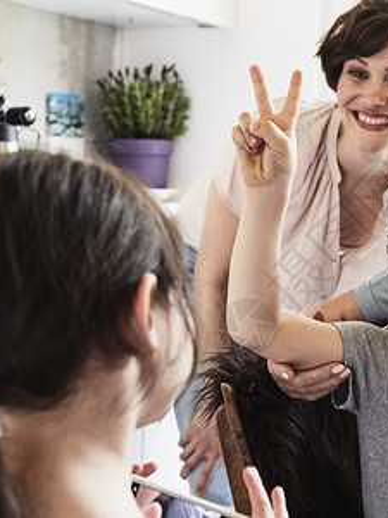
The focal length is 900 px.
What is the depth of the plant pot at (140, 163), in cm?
279.3
